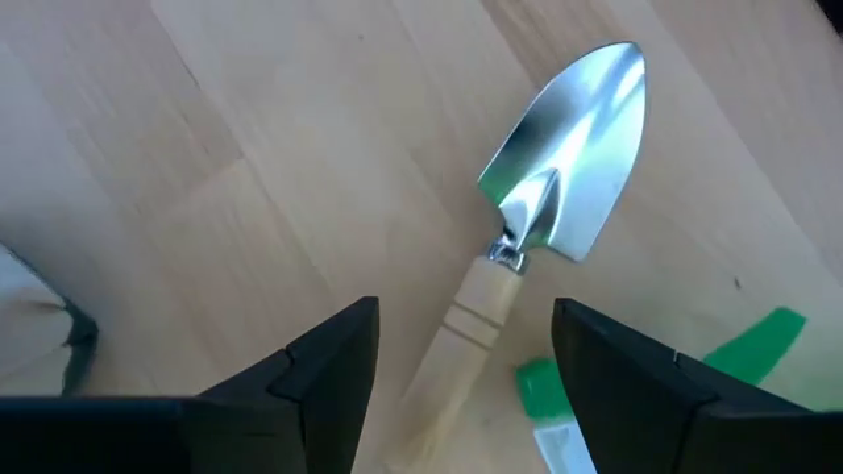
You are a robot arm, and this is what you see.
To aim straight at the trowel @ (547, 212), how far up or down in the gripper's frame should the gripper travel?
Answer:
up: 19 mm
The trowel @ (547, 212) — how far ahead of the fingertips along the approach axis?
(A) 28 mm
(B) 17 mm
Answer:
A
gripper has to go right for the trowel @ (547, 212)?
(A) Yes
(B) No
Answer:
A
